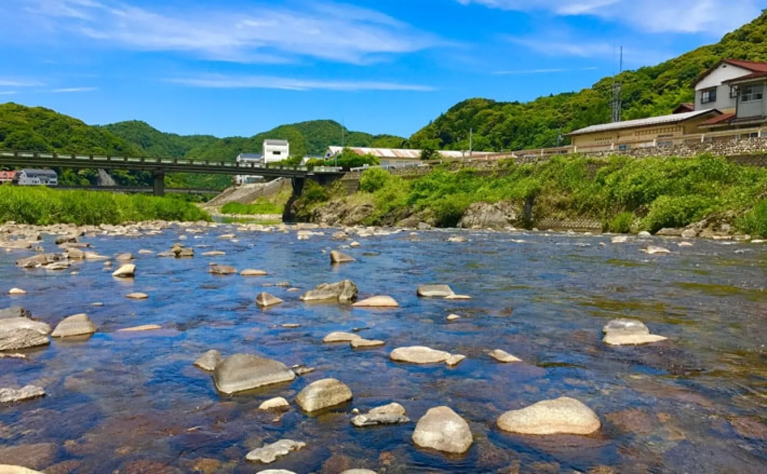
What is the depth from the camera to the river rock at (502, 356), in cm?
565.6
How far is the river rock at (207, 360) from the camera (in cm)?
541.0
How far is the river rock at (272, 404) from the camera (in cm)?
430.5
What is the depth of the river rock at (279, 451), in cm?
349.8
